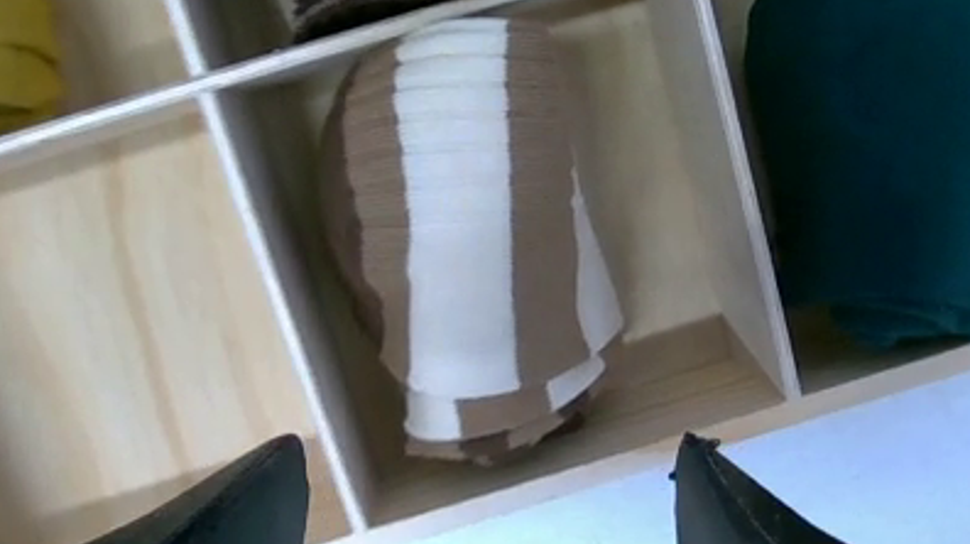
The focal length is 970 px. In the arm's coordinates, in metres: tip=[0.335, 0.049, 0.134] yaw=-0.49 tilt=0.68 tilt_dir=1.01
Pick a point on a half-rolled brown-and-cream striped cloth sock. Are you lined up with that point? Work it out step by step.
Half-rolled brown-and-cream striped cloth sock: pixel (461, 234)
Where the gripper would land if it went straight down: (482, 371)
Gap right in the picture ≈ -0.004 m
Gap up in the picture ≈ 0.031 m
Picture right, in the arm's axes = (cos(yaw), sin(yaw)) = (cos(-0.49), sin(-0.49)) = (0.882, -0.471)
Picture up, in the arm's axes = (-sin(yaw), cos(yaw)) = (0.471, 0.882)
Move = gap right × picture right + gap up × picture up = -0.004 × (0.882, -0.471) + 0.031 × (0.471, 0.882) = (0.011, 0.029) m
Target = tip + move = (0.335, 0.049) + (0.011, 0.029) = (0.346, 0.078) m
Length of the move = √(0.011² + 0.029²) = 0.031 m
Lined up (within 0.02 m)? 0.031 ≥ 0.02, so no
